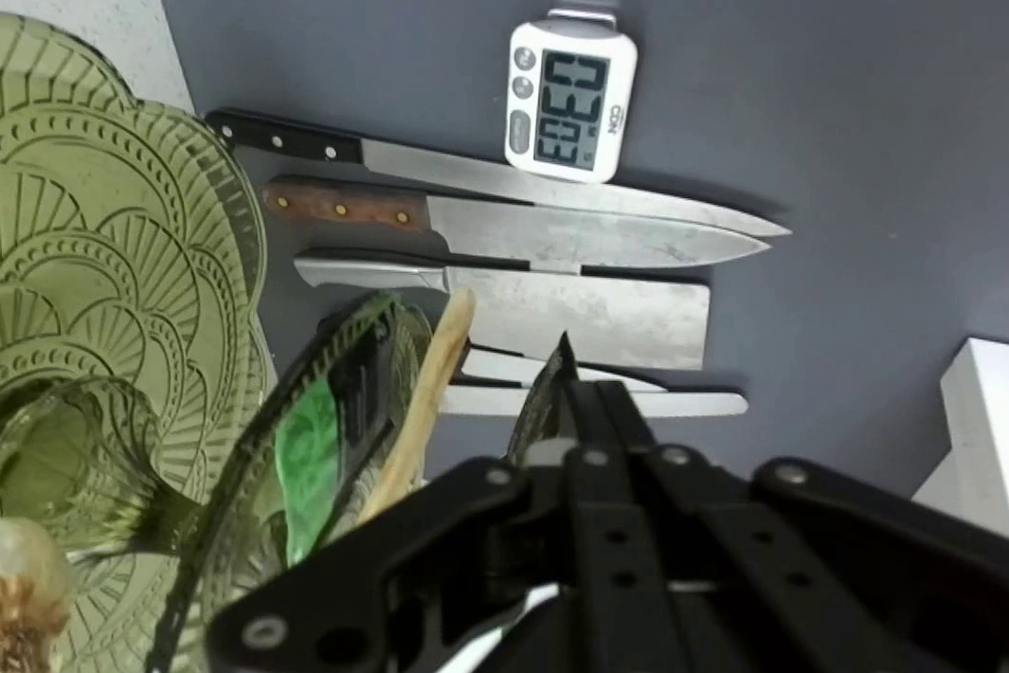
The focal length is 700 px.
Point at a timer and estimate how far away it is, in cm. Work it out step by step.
Position in the image: (572, 53)
Endpoints: (509, 90), (628, 101)
Apparent size = √((628 − 509)² + (101 − 90)²) = 120 px
Physical size ≈ 6.0 cm
Distance = focal length × physical size ÷ apparent size = 700 × 6.0 ÷ 120 = 35.0 cm
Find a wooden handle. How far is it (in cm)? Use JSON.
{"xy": [307, 200], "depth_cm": 46.8}
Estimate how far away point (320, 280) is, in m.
0.52
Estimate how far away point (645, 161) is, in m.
0.39
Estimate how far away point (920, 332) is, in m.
0.41
